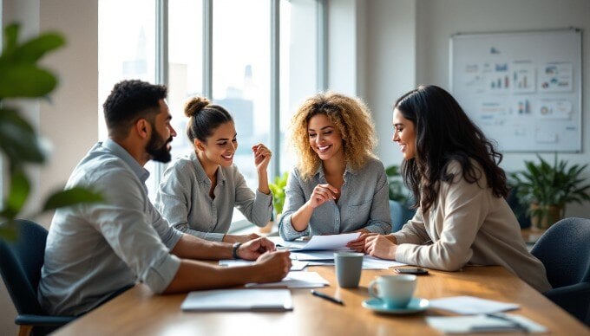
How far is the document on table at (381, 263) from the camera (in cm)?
228.3
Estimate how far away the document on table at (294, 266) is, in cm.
224.8
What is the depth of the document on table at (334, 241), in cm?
249.2
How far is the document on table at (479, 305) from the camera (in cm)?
165.3
